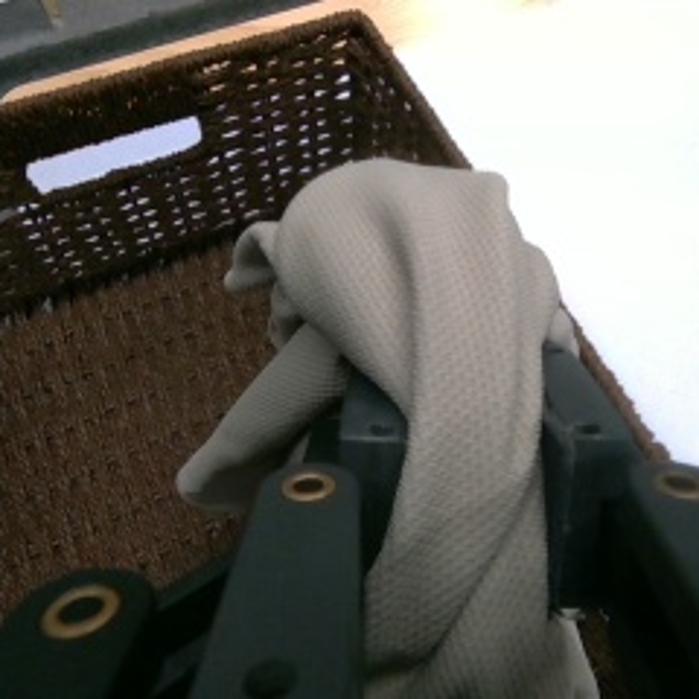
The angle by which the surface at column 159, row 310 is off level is 1 degree.
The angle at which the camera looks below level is 64 degrees.
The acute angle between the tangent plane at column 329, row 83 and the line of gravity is 2 degrees.
